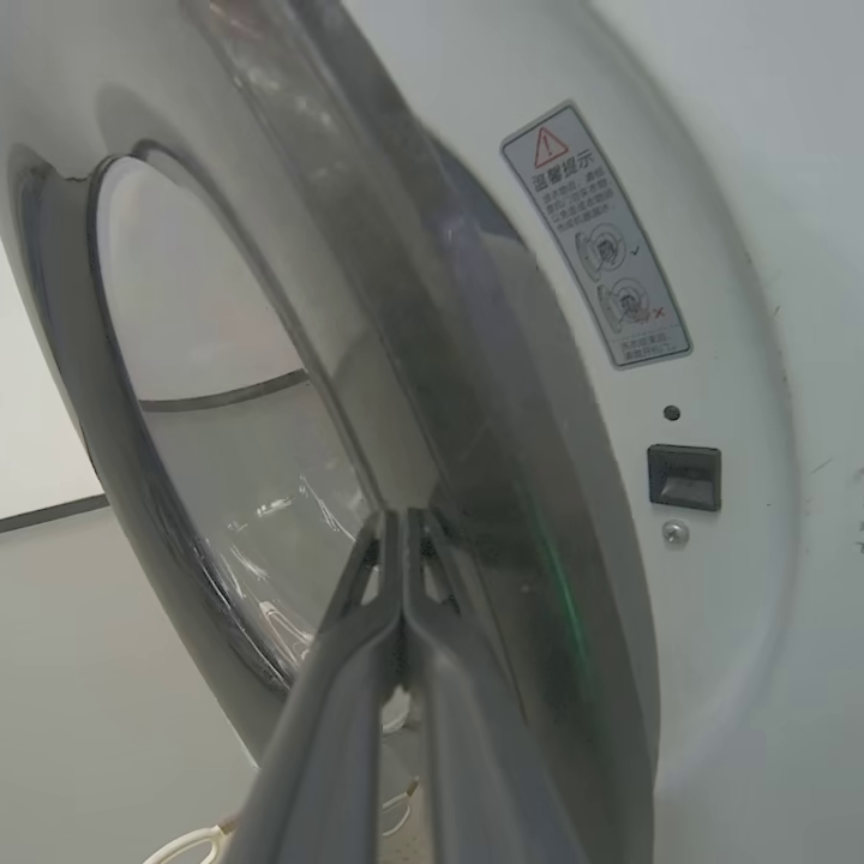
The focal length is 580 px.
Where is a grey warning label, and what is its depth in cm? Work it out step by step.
Pixel: (551, 151)
Edges: (536, 121), (662, 358)
Size in pixels = sqrt((662 - 536)**2 + (358 - 121)**2) = 268 px
True size ~ 7.7 cm
Depth = focal length * true size / size in pixels = 580 * 7.7 / 268 = 16.7 cm
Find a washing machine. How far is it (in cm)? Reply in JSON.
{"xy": [647, 283], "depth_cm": 16.2}
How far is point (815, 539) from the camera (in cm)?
14.4
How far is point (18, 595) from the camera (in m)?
1.155
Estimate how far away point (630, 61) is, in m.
0.133
